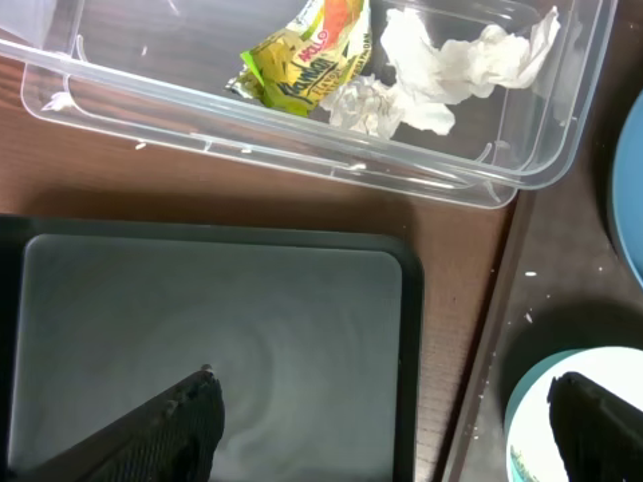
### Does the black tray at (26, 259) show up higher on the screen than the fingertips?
Yes.

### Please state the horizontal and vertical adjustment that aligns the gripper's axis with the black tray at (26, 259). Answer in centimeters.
It's 23.5cm left and 6.3cm down.

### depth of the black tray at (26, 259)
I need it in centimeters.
28.3cm or so.

